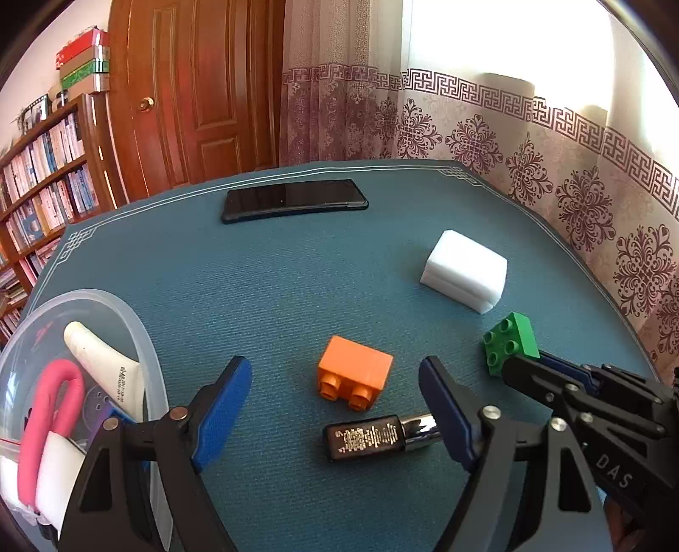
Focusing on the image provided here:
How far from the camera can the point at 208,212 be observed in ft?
0.89

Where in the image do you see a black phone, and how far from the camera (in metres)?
[293, 203], 0.270 metres

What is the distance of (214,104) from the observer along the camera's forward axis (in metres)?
0.80

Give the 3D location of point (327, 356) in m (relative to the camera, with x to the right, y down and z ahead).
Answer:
(-0.003, 0.030, 0.118)

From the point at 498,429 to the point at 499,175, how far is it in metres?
0.51

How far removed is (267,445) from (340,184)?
0.29 metres

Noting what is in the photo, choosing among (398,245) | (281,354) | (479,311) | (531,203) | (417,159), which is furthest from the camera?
(417,159)

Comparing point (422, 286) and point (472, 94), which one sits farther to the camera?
point (472, 94)

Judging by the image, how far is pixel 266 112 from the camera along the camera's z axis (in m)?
0.92

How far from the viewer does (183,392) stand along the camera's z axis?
0.13 metres

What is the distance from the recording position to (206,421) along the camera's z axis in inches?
2.70

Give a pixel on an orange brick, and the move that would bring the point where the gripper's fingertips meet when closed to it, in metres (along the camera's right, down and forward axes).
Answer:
(354,376), offset (0.009, 0.003, -0.019)

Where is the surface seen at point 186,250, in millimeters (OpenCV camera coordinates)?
(-143, -39, 222)

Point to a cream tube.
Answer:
[102, 361]

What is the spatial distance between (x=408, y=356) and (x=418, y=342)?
0.01m

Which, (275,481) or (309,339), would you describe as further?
(309,339)

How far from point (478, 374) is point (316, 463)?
11.1 cm

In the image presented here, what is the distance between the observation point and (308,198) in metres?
0.28

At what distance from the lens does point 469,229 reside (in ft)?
0.87

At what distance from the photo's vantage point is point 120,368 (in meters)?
0.10

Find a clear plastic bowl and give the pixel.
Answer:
(140,340)
